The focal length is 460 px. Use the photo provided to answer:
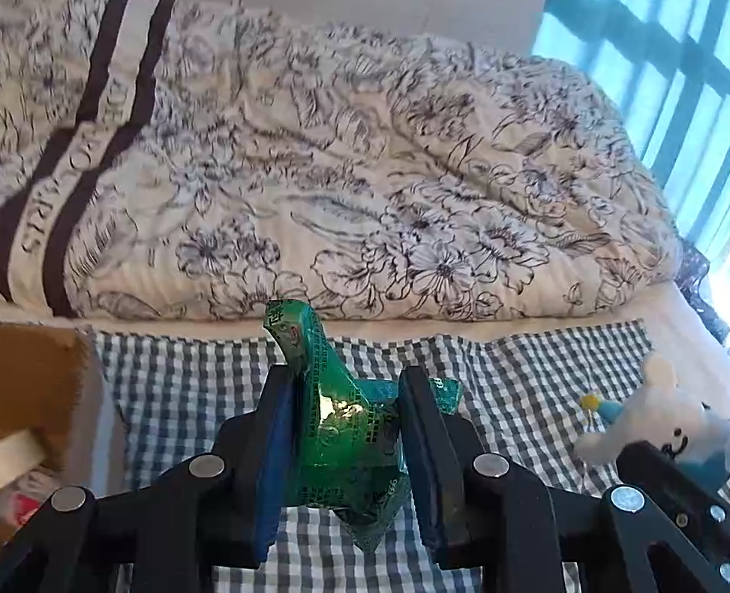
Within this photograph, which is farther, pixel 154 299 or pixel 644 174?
pixel 644 174

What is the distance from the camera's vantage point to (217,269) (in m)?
0.485

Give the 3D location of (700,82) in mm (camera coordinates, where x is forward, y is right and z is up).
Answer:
(1263, 1282, 767)

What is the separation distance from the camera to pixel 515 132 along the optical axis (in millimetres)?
684

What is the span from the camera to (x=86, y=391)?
25.7cm

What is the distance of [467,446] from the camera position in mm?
87

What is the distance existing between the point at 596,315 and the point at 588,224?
131 mm

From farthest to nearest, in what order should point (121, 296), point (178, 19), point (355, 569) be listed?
point (178, 19), point (121, 296), point (355, 569)

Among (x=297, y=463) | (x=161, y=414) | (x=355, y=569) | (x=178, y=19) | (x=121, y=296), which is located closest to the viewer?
(x=297, y=463)

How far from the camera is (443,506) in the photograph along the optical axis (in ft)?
0.233

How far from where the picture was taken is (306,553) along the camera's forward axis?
336 mm

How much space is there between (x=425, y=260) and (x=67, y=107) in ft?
1.921

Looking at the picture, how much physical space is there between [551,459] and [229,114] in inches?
26.29

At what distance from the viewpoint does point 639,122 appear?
135.4 cm

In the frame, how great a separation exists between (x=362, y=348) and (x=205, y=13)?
70.0 cm

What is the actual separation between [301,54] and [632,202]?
0.609 m

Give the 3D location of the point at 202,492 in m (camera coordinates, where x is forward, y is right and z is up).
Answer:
(0.070, -0.027, -0.034)

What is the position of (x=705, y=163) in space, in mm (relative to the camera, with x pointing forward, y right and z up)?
(1540, 1485, 538)

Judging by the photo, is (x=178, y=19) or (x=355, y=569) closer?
(x=355, y=569)

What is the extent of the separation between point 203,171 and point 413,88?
0.366 meters

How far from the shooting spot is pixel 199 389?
1.440 ft

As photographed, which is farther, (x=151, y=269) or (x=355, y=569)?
(x=151, y=269)

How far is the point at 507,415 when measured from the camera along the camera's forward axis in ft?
1.555
